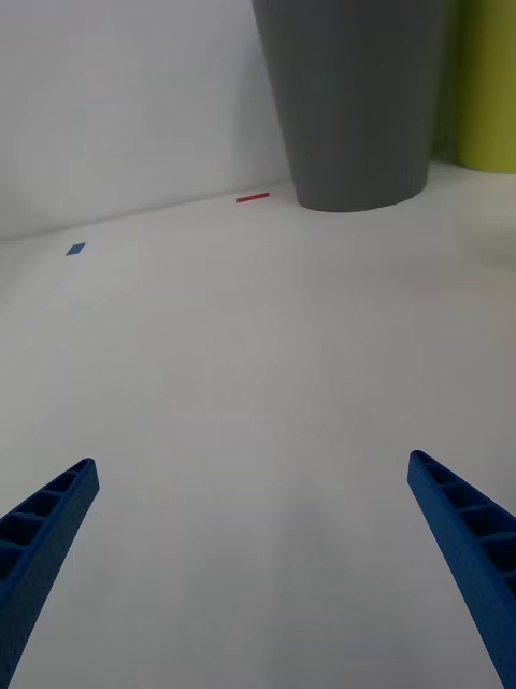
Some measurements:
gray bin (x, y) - (354, 96)
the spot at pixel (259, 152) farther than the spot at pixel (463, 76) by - 11.8 cm
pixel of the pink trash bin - not found
